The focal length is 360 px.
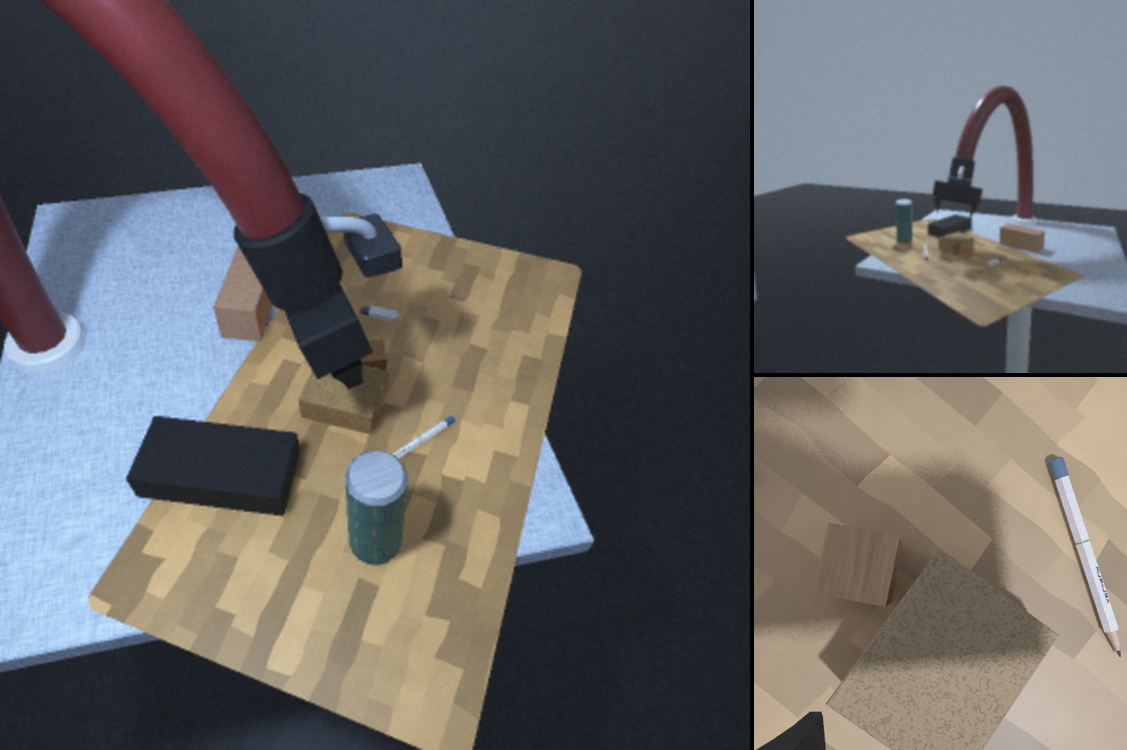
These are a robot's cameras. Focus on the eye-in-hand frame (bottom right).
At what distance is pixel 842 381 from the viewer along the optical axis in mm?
205

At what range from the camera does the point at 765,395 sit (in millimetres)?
202

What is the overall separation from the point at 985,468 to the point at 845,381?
9.2 cm

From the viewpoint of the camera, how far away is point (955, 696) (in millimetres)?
163

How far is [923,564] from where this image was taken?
201 millimetres

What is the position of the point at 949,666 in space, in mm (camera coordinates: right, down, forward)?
(4, 47, 164)

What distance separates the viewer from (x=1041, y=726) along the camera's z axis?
7.87 inches

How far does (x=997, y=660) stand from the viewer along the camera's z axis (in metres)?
0.17

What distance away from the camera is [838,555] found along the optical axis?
16.6 centimetres

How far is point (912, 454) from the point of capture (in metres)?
0.20

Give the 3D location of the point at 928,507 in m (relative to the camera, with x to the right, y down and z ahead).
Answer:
(-0.007, -0.031, 0.203)

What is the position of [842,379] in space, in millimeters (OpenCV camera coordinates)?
(-55, -103, 205)

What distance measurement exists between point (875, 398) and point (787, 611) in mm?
127

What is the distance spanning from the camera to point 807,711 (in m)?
0.19

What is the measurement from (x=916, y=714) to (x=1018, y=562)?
3.83 inches
